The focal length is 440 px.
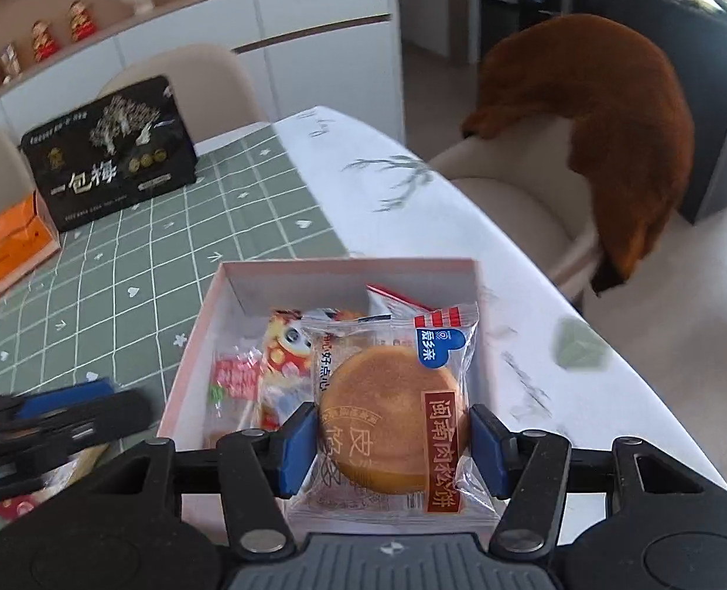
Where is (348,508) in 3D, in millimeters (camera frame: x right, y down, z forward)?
(-5, 62, 116)

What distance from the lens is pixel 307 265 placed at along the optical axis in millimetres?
318

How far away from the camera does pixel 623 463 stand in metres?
0.071

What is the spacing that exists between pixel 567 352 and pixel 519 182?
2.448 ft

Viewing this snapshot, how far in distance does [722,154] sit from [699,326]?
0.725 metres

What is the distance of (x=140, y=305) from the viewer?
40.4 centimetres

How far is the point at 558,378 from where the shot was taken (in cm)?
29.2

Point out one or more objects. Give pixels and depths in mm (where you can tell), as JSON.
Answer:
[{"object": "black gift box", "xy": [111, 155], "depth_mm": 492}, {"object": "clear-wrapped round pastry", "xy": [392, 412]}, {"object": "brown fur throw", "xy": [591, 120], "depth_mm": 669}, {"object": "pink open box", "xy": [340, 269], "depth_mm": 317}, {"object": "orange carton", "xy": [6, 249]}]

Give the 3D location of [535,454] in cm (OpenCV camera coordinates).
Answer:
(3.5, 3.3, 8.1)

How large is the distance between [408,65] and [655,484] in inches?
130.71

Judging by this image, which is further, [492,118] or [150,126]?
[492,118]

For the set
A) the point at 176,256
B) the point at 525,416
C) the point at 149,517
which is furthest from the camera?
the point at 176,256

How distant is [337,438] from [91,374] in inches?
13.39

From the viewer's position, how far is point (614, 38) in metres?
0.631

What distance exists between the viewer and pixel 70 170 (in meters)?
0.482

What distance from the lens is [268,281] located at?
1.085 feet

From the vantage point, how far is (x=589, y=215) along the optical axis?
29.42 inches

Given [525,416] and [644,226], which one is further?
[644,226]
